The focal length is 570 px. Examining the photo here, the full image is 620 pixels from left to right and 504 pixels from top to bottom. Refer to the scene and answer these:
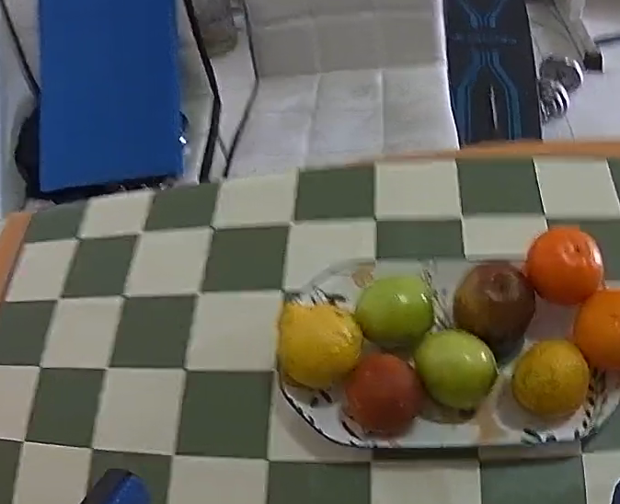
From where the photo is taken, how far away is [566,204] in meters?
0.498

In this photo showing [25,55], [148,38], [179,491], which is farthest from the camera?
[25,55]

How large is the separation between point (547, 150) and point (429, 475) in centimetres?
35.4

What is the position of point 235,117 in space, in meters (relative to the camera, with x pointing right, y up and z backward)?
(-0.164, 0.293, -1.198)

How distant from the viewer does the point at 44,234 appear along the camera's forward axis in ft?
1.966

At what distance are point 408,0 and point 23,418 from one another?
37.84 inches

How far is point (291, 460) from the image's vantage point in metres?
0.406

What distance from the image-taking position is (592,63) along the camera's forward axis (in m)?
1.681

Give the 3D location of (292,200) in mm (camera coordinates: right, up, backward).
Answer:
(-18, 51, -556)

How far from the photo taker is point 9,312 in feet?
1.787

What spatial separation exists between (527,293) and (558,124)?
137.6cm

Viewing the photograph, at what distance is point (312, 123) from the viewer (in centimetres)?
107.3

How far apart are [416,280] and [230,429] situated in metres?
0.187

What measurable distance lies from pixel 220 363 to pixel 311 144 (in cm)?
64.3

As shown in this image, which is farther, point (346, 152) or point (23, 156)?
point (23, 156)

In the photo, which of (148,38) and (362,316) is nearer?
(362,316)

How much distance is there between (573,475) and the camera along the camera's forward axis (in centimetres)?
35.7

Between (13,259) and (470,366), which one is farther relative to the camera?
(13,259)

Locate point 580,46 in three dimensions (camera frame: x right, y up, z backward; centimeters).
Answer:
(92.9, 75.3, -174.0)

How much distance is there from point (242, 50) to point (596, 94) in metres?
1.274

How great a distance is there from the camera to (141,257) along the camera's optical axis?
54.9cm

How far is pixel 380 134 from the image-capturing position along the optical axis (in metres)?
1.020

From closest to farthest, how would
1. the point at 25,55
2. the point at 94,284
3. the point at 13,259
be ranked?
the point at 94,284 → the point at 13,259 → the point at 25,55
